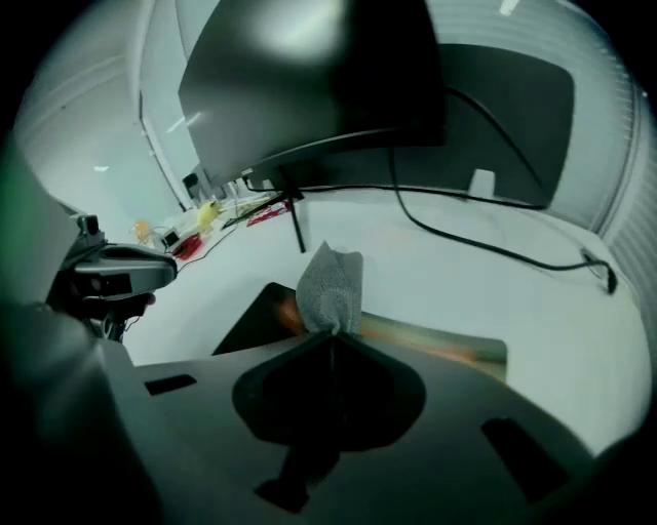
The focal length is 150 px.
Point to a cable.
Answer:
(490, 244)

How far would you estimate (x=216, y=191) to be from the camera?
629mm

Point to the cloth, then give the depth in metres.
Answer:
[330,286], 0.140 metres

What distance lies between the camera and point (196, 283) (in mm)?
227

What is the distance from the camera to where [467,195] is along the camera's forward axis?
20.8 centimetres

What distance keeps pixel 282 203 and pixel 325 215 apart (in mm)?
123

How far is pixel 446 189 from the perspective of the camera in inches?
9.27

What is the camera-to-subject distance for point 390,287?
14.1 centimetres

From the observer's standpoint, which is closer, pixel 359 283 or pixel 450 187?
pixel 359 283

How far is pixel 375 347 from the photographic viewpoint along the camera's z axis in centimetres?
7.9

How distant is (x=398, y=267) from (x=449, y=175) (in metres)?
0.216

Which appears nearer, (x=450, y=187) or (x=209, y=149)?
(x=450, y=187)

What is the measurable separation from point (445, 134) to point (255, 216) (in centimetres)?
37.7

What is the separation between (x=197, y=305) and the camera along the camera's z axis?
18.5cm

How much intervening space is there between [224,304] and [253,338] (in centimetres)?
8.1

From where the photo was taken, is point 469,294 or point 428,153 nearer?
point 469,294

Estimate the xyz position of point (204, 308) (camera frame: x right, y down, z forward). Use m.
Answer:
(-0.178, 0.069, 0.177)

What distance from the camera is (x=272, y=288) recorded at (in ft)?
0.568

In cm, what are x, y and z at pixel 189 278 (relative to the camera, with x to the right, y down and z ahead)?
(-28.7, 3.9, 24.8)
